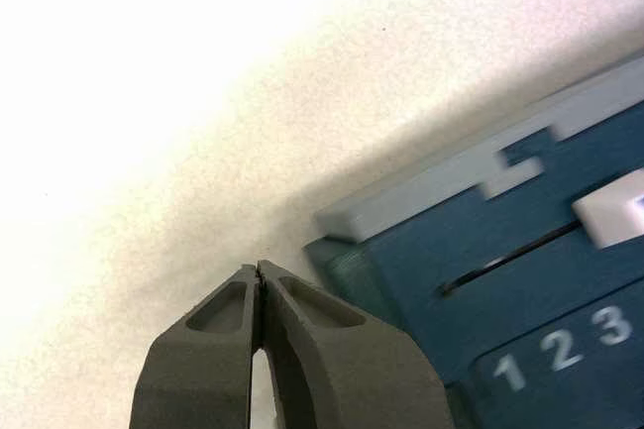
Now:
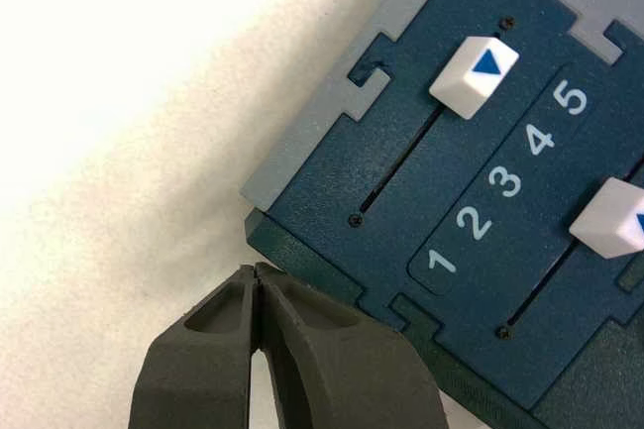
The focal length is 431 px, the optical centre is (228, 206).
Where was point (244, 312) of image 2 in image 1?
on the gripper
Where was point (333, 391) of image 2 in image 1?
on the gripper
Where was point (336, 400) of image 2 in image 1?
on the gripper
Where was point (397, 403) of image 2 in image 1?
on the gripper
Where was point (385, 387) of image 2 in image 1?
on the gripper
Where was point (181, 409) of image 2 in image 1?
on the gripper
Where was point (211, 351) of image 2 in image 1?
on the gripper
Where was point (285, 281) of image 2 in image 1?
on the gripper
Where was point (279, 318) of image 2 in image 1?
on the gripper
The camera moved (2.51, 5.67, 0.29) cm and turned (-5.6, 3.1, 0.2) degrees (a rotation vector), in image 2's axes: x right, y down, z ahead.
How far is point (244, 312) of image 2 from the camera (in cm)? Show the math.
Same point in image 1: it moves with the camera, so can't triangulate
Estimated depth ≈ 10.2 cm
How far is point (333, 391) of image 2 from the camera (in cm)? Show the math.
Same point in image 1: it moves with the camera, so can't triangulate
Estimated depth ≈ 7.2 cm
